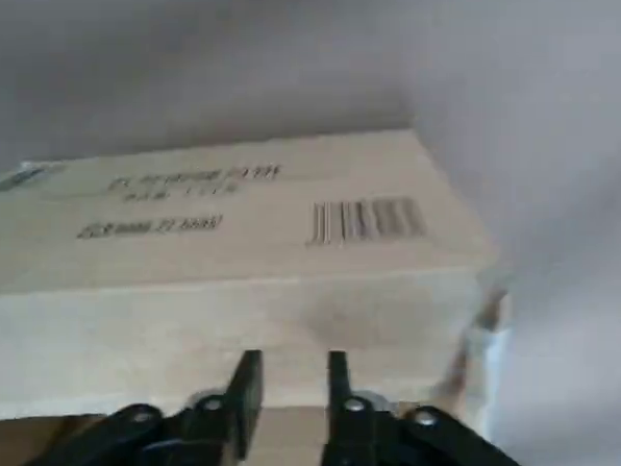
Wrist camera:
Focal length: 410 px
Q: in the end effector's frame, how should the end effector translate to align with the box at x=143, y=267?
(1) right 0.061m, down 0.039m
(2) left 0.061m, up 0.039m
(3) left 0.061m, down 0.039m
(4) right 0.061m, up 0.039m
(2) left 0.061m, up 0.039m
In the direction the gripper is pointing, how far off is the box at x=143, y=267? (Unit: m)
0.008m
